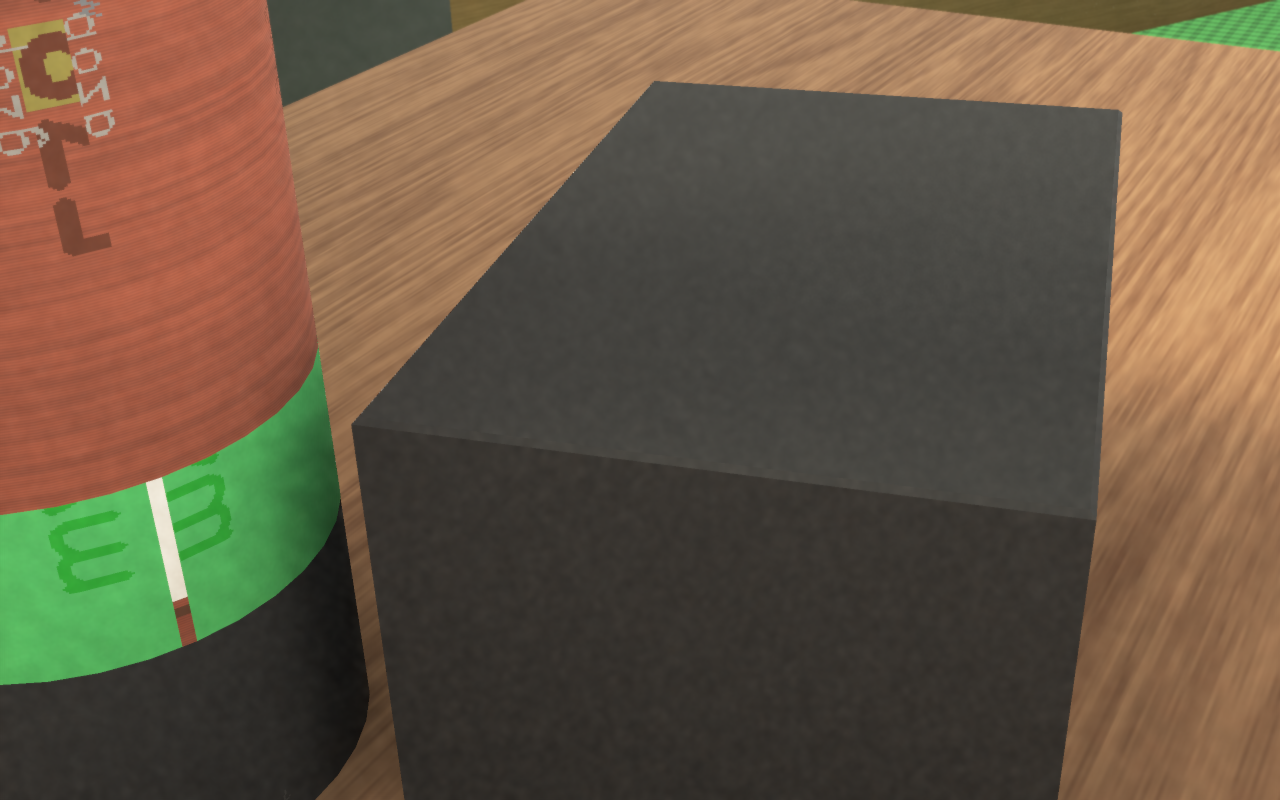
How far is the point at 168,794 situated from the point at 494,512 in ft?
0.23

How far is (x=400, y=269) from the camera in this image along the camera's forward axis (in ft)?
1.36

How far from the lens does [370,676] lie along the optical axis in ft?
0.88

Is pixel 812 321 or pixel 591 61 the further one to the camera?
pixel 591 61

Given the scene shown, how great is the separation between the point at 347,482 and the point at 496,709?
0.12 meters

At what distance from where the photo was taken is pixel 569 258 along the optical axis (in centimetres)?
23.8

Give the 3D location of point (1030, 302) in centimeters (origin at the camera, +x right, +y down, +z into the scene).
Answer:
(5.6, -1.4, 22.0)

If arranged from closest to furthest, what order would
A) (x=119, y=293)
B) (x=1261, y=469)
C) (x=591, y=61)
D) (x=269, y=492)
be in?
(x=119, y=293) → (x=269, y=492) → (x=1261, y=469) → (x=591, y=61)

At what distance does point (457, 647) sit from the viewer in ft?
0.69

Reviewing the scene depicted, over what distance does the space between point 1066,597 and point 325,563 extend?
11.1 cm

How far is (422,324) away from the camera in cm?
38.5

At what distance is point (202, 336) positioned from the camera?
0.20m

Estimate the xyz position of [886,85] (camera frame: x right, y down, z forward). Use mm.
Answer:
(85, -109, 535)

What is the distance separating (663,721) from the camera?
0.677 ft

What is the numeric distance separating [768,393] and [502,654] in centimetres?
5.1

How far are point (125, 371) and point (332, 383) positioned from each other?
0.555ft

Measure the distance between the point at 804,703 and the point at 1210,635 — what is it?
0.11 metres

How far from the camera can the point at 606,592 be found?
19.8 cm

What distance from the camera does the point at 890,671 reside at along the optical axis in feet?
0.63

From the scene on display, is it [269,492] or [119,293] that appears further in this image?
[269,492]

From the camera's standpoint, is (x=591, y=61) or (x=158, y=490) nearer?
(x=158, y=490)

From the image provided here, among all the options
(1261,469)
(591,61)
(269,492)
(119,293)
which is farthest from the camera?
(591,61)

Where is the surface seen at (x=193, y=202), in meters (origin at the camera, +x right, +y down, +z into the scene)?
(-0.055, -0.024, 0.190)
